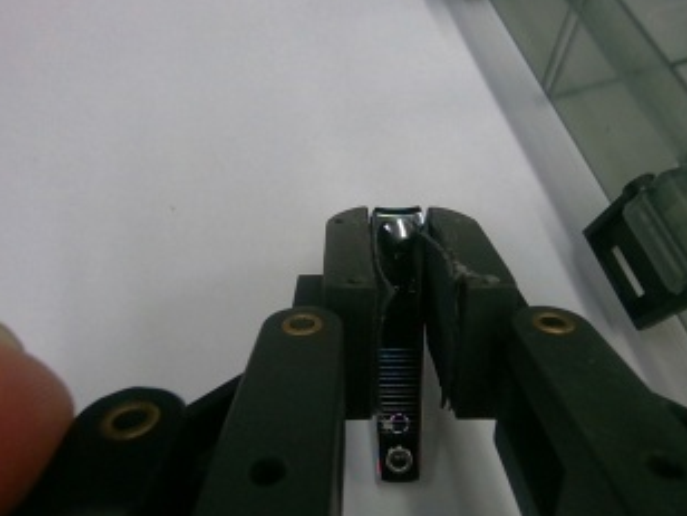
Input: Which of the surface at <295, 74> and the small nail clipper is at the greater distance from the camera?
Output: The surface at <295, 74>.
